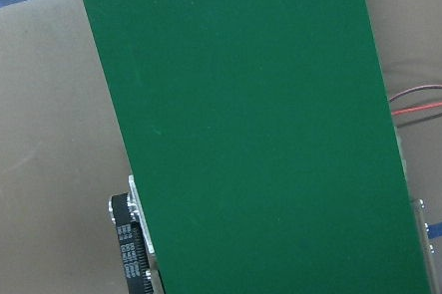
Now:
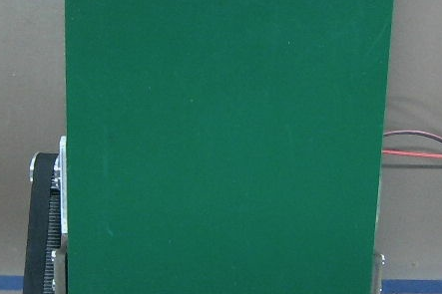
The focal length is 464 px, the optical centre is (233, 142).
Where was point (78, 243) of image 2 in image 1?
[165, 258]
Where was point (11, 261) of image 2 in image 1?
[113, 293]
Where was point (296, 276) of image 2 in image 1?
[350, 237]
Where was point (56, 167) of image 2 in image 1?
[129, 204]
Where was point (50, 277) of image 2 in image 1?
[150, 292]
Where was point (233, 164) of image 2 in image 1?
[270, 159]
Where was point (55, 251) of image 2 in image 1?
[148, 270]
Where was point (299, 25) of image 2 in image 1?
[290, 31]
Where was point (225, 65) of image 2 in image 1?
[240, 81]
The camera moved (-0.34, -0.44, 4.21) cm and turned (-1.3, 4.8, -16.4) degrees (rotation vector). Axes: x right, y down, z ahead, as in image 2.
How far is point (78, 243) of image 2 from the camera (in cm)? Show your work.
Match in image 1: (165, 258)
Lens distortion: small
Corrected for the turn = (165, 258) rotated by (1.3, -4.8, 16.4) degrees = (97, 219)
Parallax in y = 219 - 243 = -24 px
Pixels from centre = 219 - 142 = 77 px
Depth = (focal length × move down - pixels from centre × move ahead) / parallax = (464 × (-0.44) - 77 × 4.21) / (-24) = (-204.16 - 324.17) / (-24) = -528.33 / (-24) = 22.0 cm
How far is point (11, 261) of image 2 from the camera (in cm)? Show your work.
Match in image 1: (113, 293)
Lens distortion: small
Corrected for the turn = (113, 293) rotated by (1.3, -4.8, 16.4) degrees = (34, 239)
Parallax in x = 34 - 11 = 23 px
Pixels from centre = 34 - 233 = -199 px
Depth = (focal length × move right - pixels from centre × move ahead) / parallax = (464 × (-0.34) - (-199) × 4.21) / 23 = (-157.76 - (-837.79)) / 23 = 680.03 / 23 = 29.6 cm
